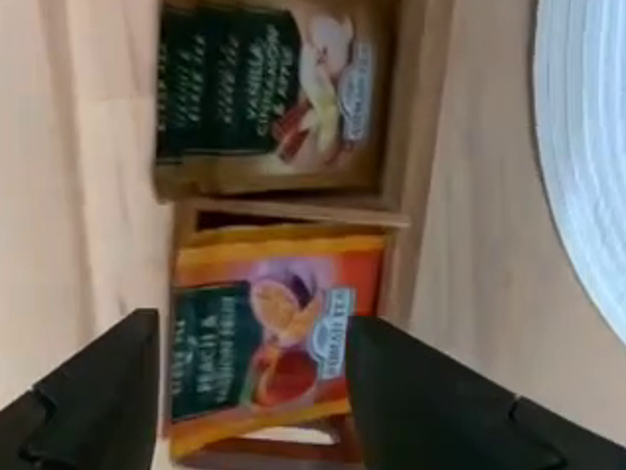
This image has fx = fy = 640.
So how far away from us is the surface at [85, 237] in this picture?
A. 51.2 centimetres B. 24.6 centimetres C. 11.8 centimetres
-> B
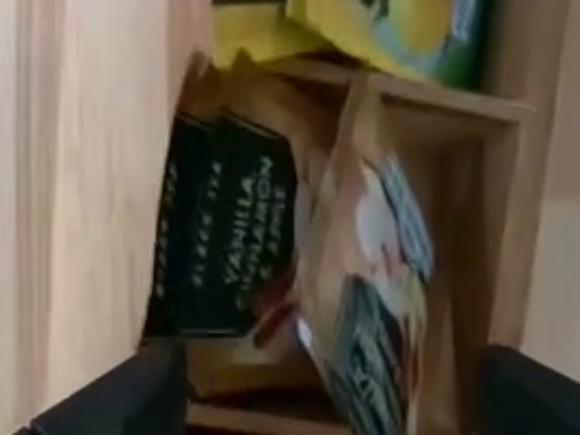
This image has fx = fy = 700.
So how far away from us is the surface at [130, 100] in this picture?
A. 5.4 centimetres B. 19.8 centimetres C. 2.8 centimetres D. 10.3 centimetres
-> B
